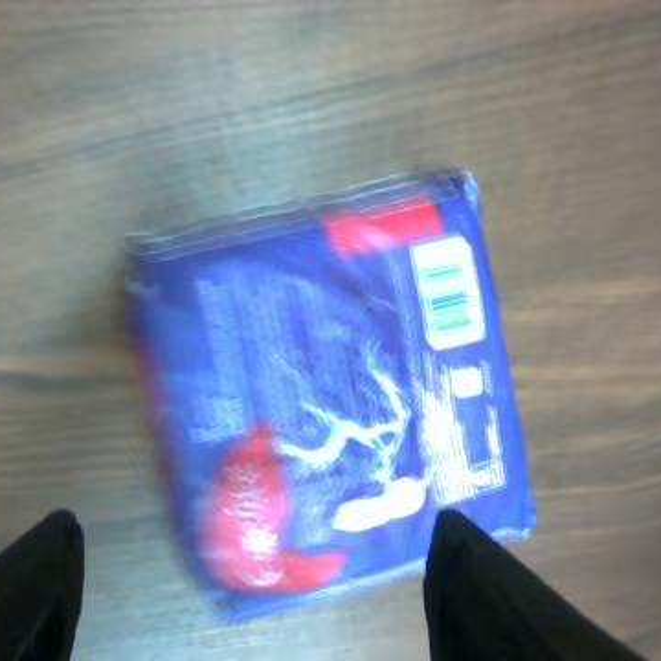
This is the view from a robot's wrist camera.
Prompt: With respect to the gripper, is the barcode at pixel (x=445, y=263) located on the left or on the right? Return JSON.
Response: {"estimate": "right"}

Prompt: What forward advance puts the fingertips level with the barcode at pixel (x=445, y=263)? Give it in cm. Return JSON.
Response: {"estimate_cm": 12.5}

